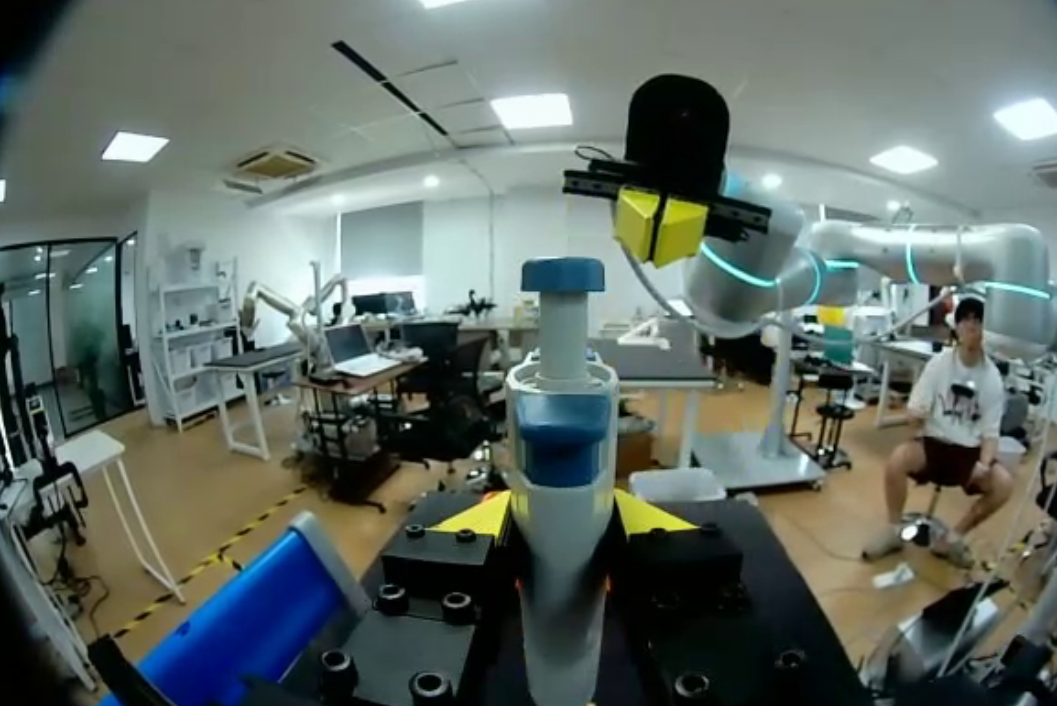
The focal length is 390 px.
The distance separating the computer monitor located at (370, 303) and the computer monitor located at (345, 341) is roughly 374.4 cm.
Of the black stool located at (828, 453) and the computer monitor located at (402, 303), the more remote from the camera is the computer monitor.
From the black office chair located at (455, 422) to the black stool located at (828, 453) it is 249.6 cm.
